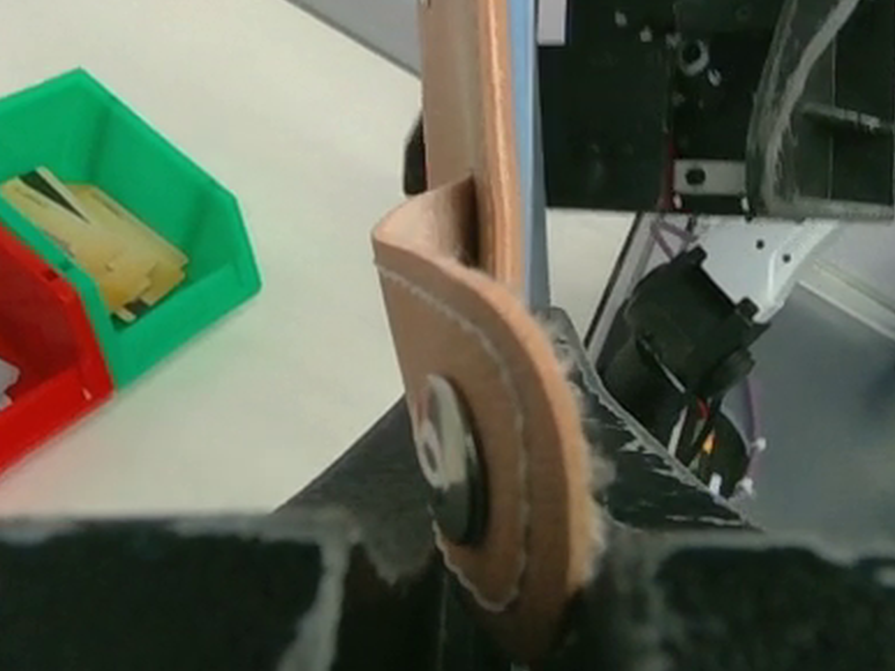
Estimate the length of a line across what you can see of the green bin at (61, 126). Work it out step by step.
Real span ≈ 18.2 cm
Edge pixels: (11, 95), (204, 326)
Span in pixels = √((204 − 11)² + (326 − 95)²) = 301 px
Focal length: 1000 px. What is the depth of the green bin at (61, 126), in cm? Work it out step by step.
Depth = focal length × real span / span in pixels = 1000 × 18.2 / 301 = 60.5 cm
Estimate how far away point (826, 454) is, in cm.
80.1
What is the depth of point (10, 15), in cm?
76.5
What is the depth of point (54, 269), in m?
0.529
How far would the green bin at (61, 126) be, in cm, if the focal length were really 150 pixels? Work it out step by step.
Depth = focal length × real span / span in pixels = 150 × 18.2 / 301 = 9.1 cm
